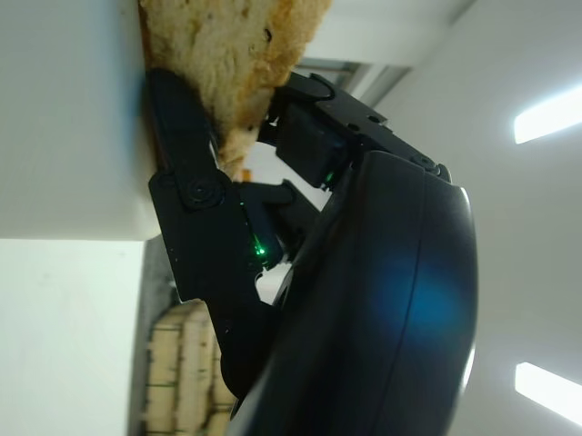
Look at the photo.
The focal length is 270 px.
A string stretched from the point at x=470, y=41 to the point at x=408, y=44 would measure 0.7 m.
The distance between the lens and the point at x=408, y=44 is 3.3 m.
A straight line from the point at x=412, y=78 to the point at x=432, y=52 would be 0.4 m long.
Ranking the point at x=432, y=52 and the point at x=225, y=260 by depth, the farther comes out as the point at x=432, y=52.
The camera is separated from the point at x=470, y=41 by 2.9 m.
